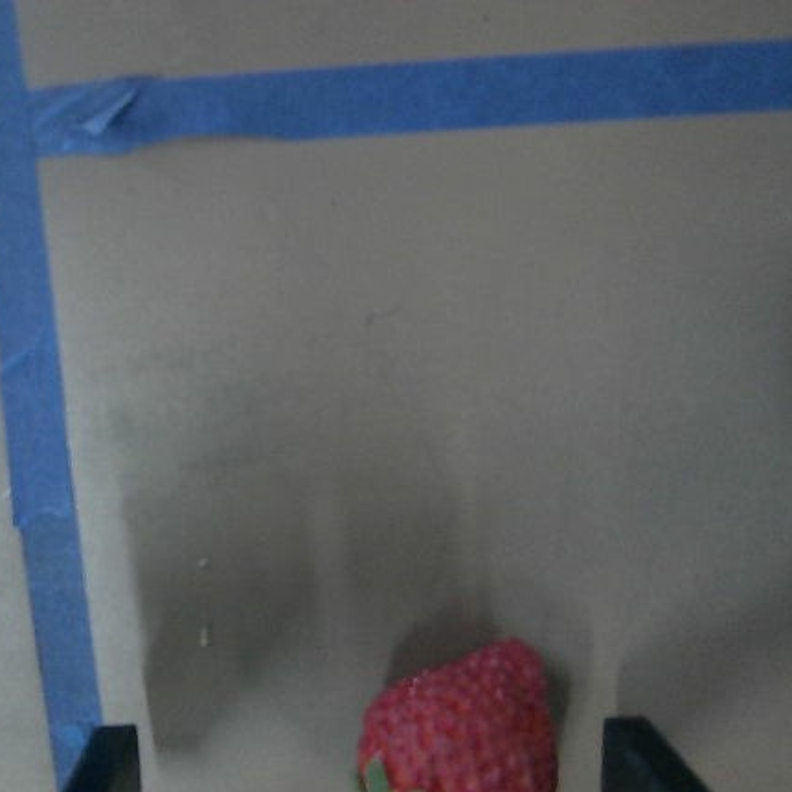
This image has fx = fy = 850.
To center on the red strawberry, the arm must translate right.
